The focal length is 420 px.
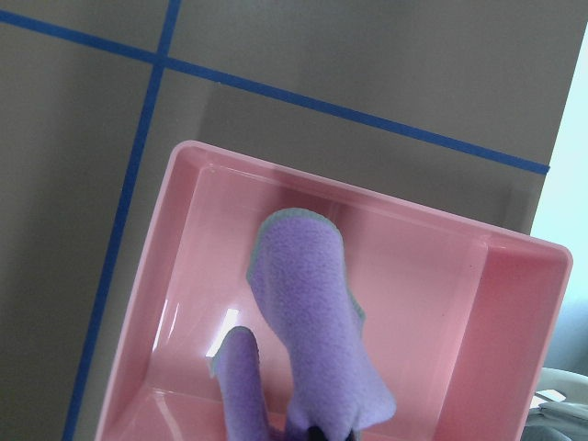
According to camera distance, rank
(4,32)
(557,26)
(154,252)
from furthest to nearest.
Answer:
(557,26) → (4,32) → (154,252)

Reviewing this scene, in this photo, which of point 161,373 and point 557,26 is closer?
point 161,373

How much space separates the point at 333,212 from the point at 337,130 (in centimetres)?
8.1

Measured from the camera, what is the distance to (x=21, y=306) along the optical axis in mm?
392

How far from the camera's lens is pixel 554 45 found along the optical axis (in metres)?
0.434

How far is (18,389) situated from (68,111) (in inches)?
10.34

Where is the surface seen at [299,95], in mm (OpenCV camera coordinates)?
(4, -119, 408)

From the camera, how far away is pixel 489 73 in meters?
0.428

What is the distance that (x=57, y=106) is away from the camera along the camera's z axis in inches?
15.10

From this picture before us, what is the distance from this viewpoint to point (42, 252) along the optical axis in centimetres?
39.1

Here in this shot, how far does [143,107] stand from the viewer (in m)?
0.392

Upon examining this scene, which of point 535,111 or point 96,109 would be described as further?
point 535,111

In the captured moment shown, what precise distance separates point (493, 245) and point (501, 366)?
11.5 centimetres

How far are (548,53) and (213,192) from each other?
36.8cm

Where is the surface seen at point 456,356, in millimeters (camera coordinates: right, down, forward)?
(166, 141, 438)

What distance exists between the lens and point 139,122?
393mm

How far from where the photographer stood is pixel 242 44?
1.310 ft

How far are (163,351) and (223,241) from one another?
0.392 feet

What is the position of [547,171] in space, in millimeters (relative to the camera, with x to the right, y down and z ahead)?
(262, -50, 441)

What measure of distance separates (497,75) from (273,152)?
0.240 meters

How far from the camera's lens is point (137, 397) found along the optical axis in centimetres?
38.6

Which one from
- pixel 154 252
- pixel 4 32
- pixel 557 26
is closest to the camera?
pixel 154 252
